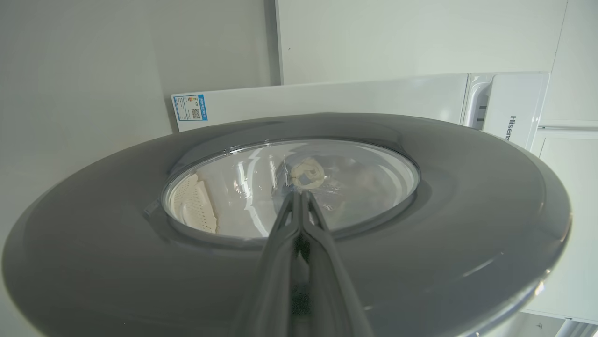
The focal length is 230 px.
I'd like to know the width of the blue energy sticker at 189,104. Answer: It's about 64mm across.
